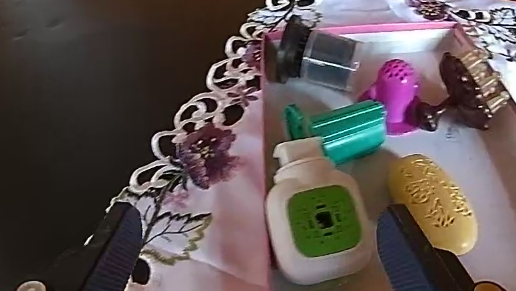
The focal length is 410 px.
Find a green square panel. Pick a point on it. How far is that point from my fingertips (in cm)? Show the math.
Where the fingertips would meet: at (256, 205), depth ≈ 13.1 cm
Green square panel: at (318, 222), depth ≈ 20.1 cm
Forward = object depth - fingertip depth = 20.1 - 13.1 = 7.0 cm
Right of the fingertips ≈ 3.1 cm
Down from the fingertips ≈ 2.8 cm
Total distance = √(forward² + right² + down²) = √(7.0² + 3.1² + 2.8²) = 8.2 cm
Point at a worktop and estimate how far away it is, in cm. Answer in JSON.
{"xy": [8, 113], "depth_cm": 37.3}
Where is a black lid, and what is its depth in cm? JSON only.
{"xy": [292, 49], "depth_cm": 31.6}
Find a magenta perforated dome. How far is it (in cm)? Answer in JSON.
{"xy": [394, 92], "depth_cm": 28.7}
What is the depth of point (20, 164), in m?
0.314
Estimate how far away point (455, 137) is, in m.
0.283
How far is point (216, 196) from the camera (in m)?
0.272
